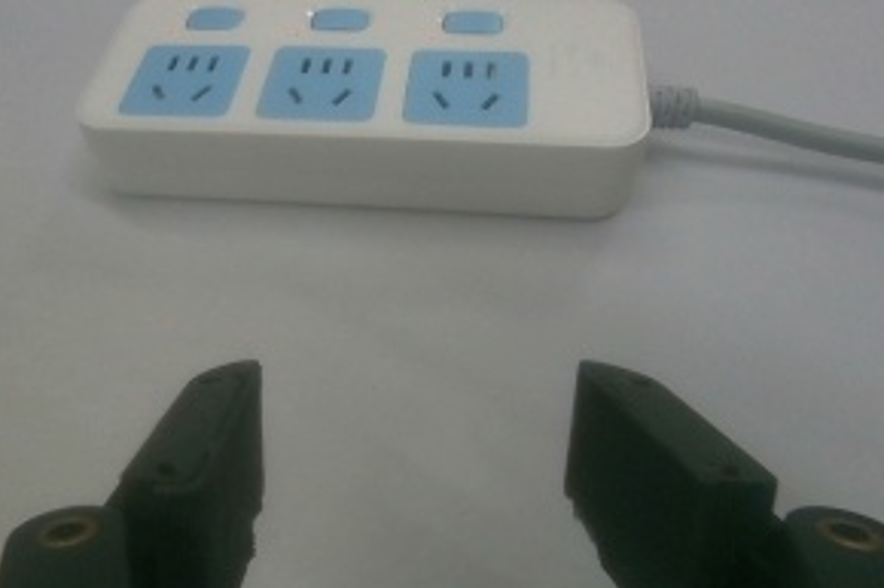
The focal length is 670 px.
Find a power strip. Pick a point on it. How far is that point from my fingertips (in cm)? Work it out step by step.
Where the fingertips would meet: pixel (411, 403), depth ≈ 11.2 cm
Power strip: pixel (370, 105), depth ≈ 18.9 cm
Ahead = object depth − fingertip depth = 18.9 − 11.2 = 7.7 cm
Right of the fingertips ≈ -0.5 cm
Down from the fingertips ≈ -8.1 cm
Distance = √(ahead² + right² + down²) = √(7.7² + (-0.5)² + (-8.1)²) = 11.2 cm
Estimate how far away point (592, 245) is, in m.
0.196
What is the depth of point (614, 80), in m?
0.188
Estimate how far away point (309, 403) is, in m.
0.175
